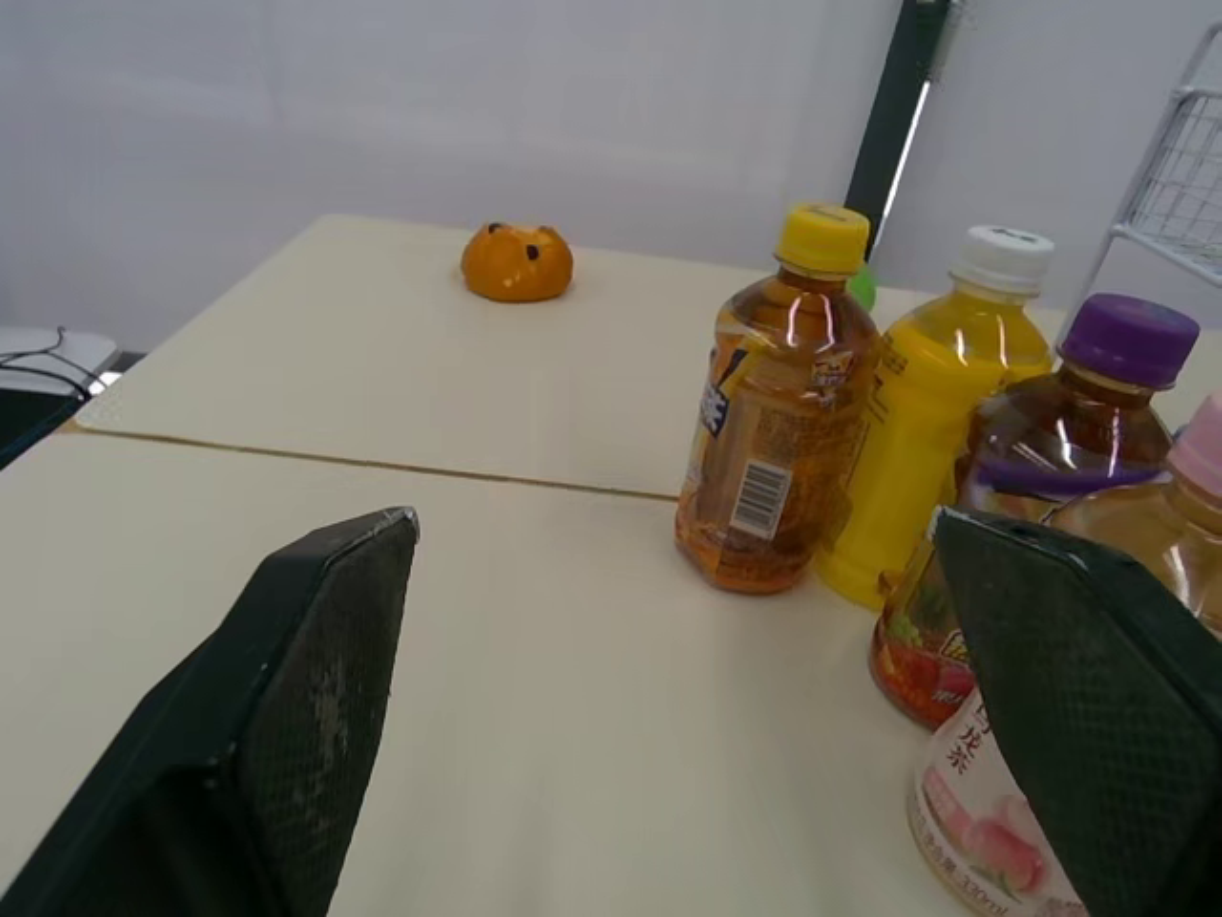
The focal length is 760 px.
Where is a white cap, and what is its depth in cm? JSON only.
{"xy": [1003, 258], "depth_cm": 25.1}
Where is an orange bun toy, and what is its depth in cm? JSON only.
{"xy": [510, 262], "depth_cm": 54.5}
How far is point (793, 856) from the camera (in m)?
0.219
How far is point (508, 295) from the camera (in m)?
0.551
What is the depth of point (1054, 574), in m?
0.076
